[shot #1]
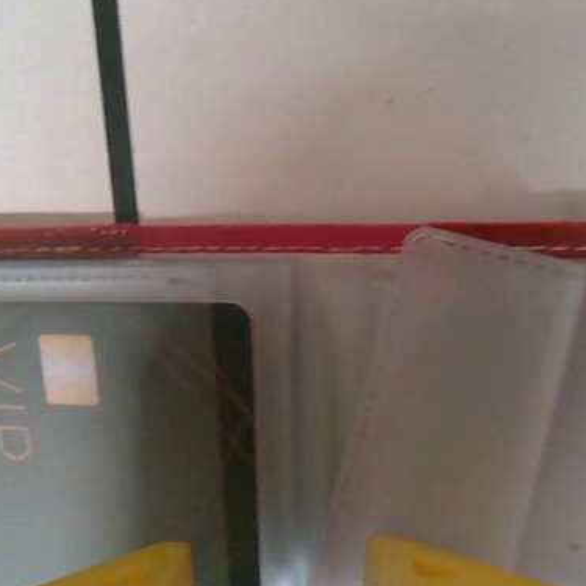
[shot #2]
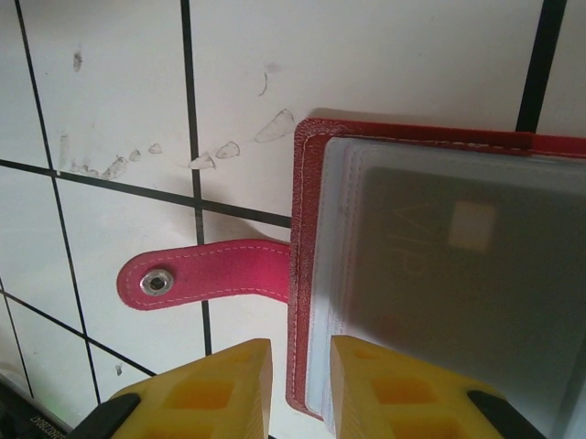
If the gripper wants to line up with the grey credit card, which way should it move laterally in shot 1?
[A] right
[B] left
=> [B]
